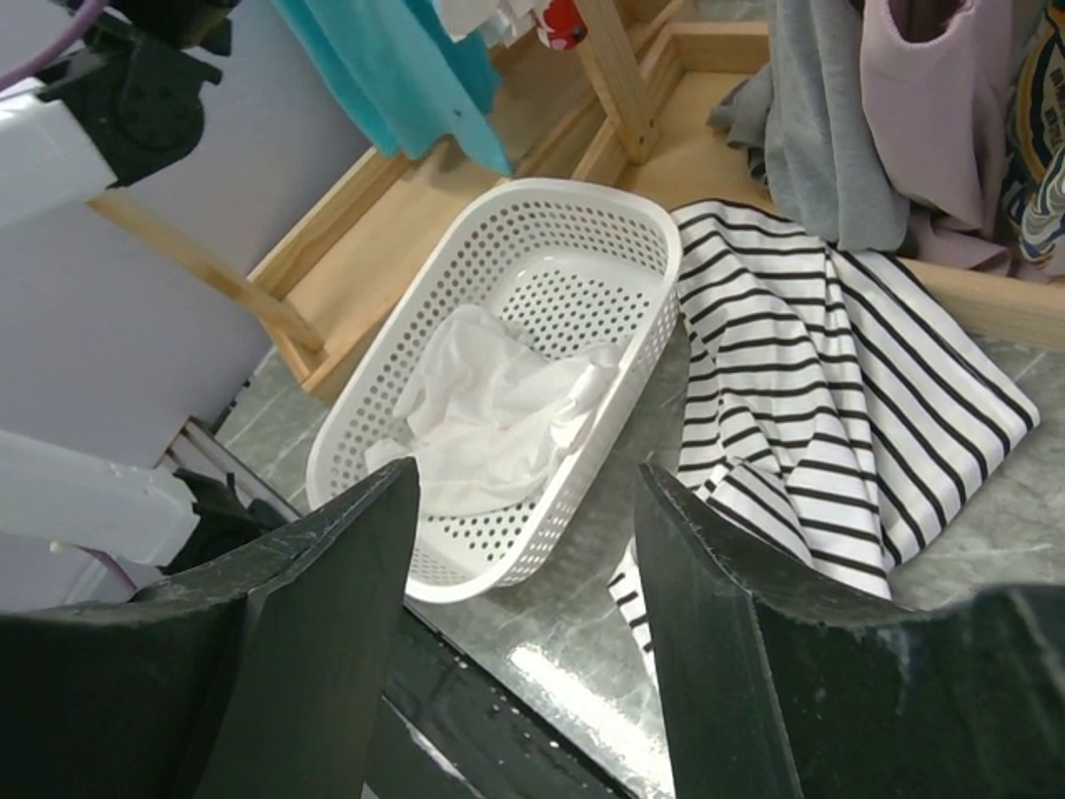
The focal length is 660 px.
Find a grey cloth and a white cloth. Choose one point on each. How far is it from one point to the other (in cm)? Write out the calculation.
Grey cloth: at (796, 112), depth ≈ 39.3 cm
White cloth: at (493, 411), depth ≈ 55.2 cm
Difference across the image ≈ 27.0 cm
Depth difference = 55.2 - 39.3 = 15.9 cm
Distance = √(difference across the image² + depth difference²) = √(27.0² + 15.9²) = 31.3 cm
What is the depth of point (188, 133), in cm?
37.8
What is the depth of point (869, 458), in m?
0.41
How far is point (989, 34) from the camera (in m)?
0.29
